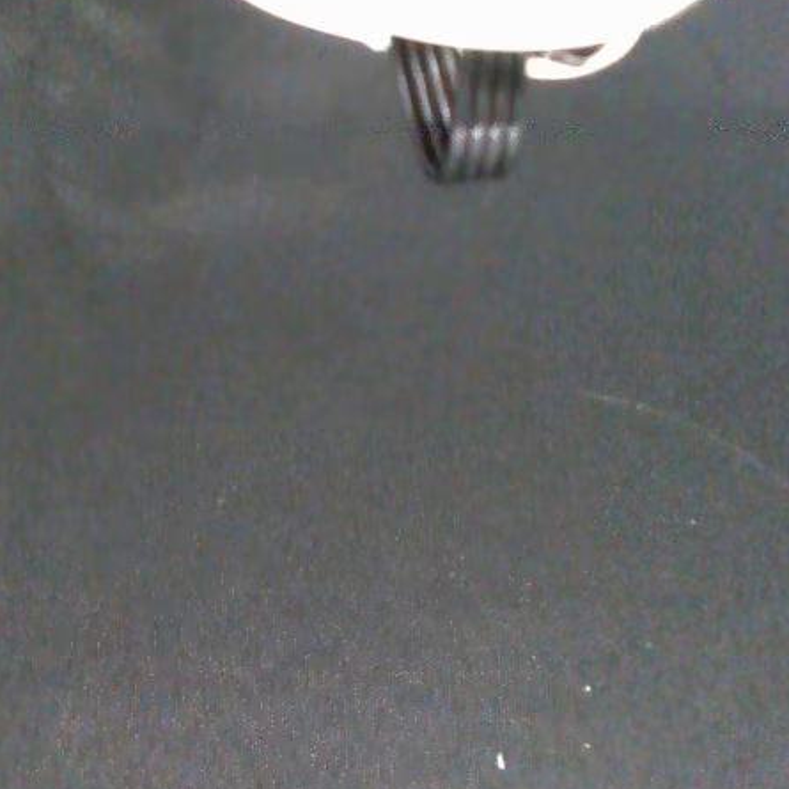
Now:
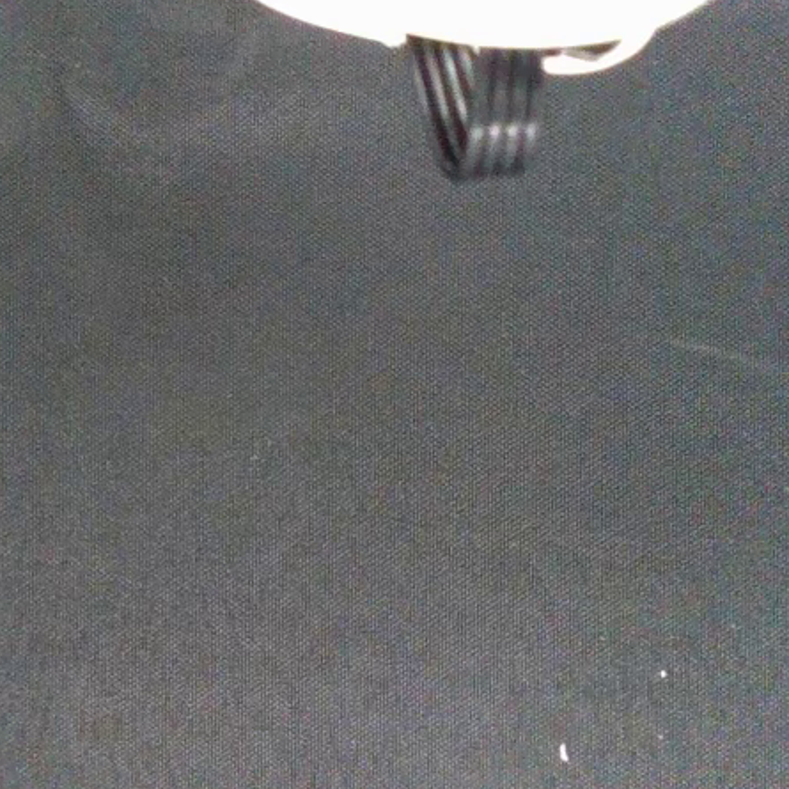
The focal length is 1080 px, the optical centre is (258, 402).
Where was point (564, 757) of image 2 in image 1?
[501, 766]
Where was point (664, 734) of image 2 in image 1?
[590, 744]
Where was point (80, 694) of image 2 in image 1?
[67, 717]
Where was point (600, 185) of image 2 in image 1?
[518, 258]
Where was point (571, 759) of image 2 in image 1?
[508, 768]
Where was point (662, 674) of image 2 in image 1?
[587, 689]
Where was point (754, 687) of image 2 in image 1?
[667, 699]
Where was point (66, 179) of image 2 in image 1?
[53, 259]
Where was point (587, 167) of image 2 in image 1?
[507, 243]
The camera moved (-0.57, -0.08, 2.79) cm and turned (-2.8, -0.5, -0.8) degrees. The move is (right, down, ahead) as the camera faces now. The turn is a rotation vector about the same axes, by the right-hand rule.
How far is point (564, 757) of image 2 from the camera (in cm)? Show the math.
Match in image 1: (501, 766)
Lens distortion: small
With the camera's turn undone = (501, 766) rotated by (2.8, 0.5, 0.8) degrees = (502, 712)
Disparity in x = 502 - 564 = -62 px
Pixels from centre = 502 - 258 = 244 px
Depth = (focal length * move right - pixels from centre * move ahead) / disparity = (1080 * (-0.57) - 244 * 2.79) / (-62) = (-615.6 - 680.76) / (-62) = -1296.36 / (-62) = 20.9 cm
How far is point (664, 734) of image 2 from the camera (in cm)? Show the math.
Match in image 1: (590, 744)
Lens distortion: small
With the camera's turn undone = (590, 744) rotated by (2.8, 0.5, 0.8) degrees = (591, 692)
Disparity in x = 591 - 664 = -73 px
Pixels from centre = 591 - 258 = 333 px
Depth = (focal length * move right - pixels from centre * move ahead) / disparity = (1080 * (-0.57) - 333 * 2.79) / (-73) = (-615.6 - 929.07) / (-73) = -1544.67 / (-73) = 21.2 cm
